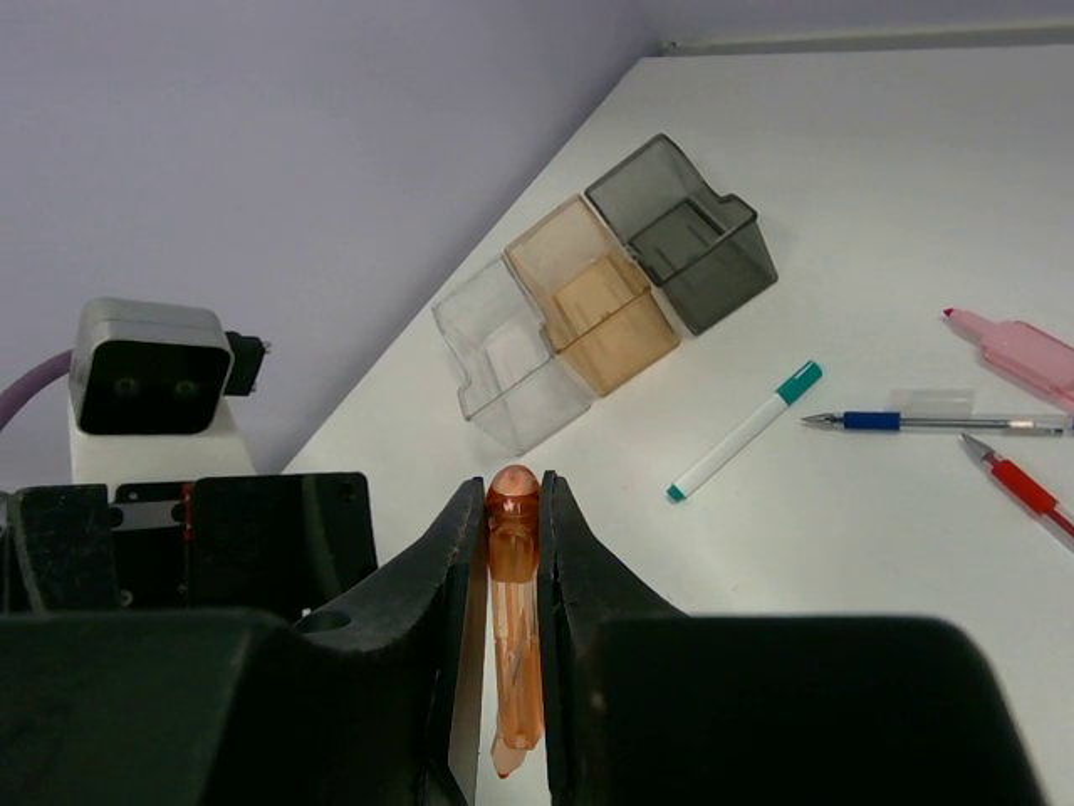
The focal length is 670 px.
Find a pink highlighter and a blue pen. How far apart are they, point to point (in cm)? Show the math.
Pink highlighter: at (1024, 351), depth: about 34.3 cm
Blue pen: at (851, 420), depth: about 37.5 cm
Offset in the image plane: about 8.5 cm
Depth offset = 37.5 - 34.3 = 3.2 cm
Distance = sqrt(offset in the image plane^2 + depth offset^2) = sqrt(8.5^2 + 3.2^2) = 9.1 cm
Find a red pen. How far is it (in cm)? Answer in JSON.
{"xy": [1004, 471], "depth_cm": 31.8}
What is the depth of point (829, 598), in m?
0.34
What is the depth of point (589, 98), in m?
0.76
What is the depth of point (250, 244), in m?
0.62
